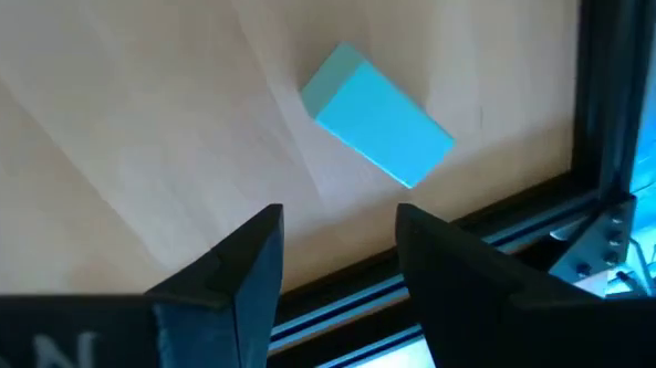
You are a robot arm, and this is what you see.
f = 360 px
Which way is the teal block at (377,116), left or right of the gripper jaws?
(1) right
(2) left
1
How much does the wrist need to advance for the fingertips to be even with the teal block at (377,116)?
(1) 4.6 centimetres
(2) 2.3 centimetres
1
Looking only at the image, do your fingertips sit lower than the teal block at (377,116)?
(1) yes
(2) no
1
